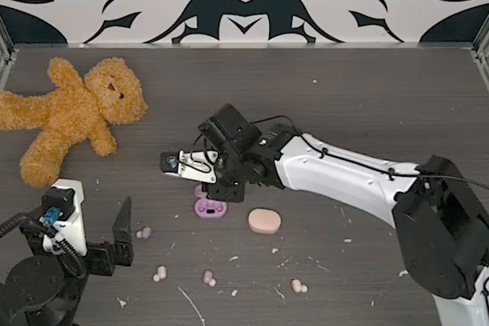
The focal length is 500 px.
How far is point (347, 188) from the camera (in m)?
0.595
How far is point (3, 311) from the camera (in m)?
0.490
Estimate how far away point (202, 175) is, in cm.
80.4
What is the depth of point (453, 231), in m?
0.546
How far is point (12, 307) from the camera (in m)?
0.492
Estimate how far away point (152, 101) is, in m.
1.118
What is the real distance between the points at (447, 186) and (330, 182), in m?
0.132
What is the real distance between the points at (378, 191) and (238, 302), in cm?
41.9
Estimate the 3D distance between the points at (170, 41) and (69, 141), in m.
0.396
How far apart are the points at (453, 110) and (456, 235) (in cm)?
65.8
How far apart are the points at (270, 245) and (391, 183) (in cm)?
42.3
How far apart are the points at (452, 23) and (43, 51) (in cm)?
101.0
